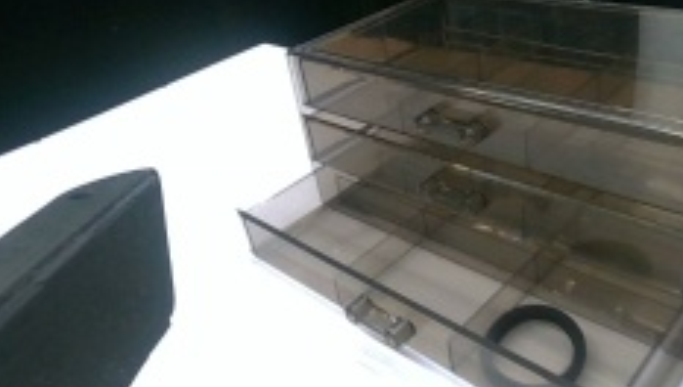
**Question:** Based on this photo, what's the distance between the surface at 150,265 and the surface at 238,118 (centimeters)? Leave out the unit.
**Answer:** 47.4

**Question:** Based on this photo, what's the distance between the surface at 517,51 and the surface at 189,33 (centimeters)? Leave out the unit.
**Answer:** 95.4

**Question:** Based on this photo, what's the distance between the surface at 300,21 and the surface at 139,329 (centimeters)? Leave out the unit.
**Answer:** 140.7

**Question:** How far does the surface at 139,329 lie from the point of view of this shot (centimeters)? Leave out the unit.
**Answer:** 8.3

